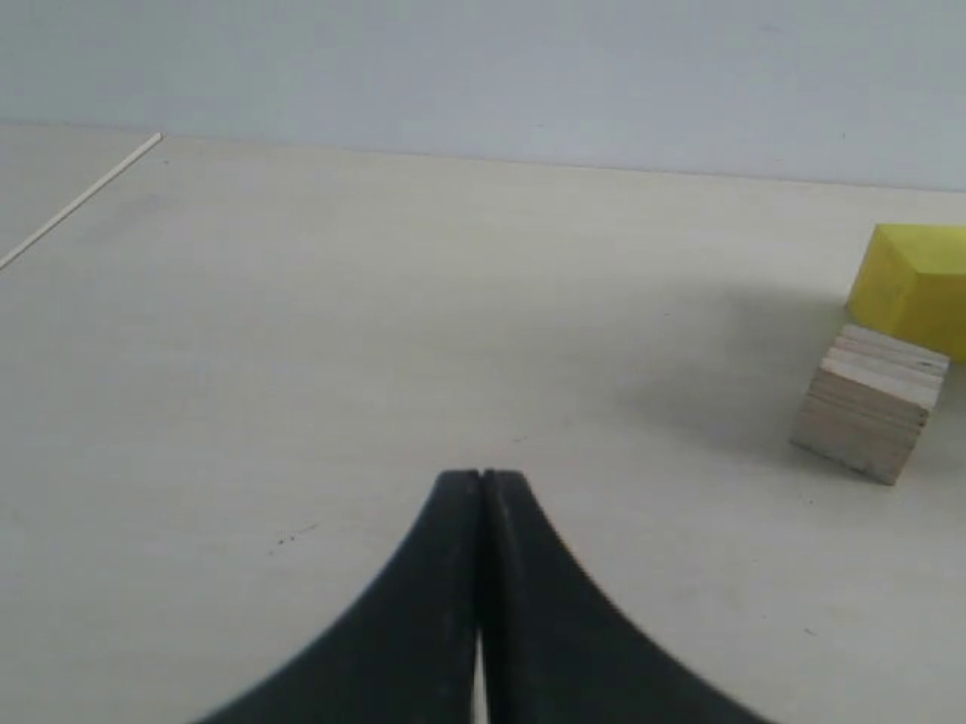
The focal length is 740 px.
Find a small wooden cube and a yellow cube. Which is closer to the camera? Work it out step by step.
Small wooden cube: pixel (873, 391), depth ≈ 34.3 cm
Yellow cube: pixel (907, 294), depth ≈ 41.7 cm
Depths: 34.3 < 41.7
Answer: small wooden cube
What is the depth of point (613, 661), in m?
0.07
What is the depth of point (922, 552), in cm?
32.9
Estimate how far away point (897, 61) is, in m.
0.59
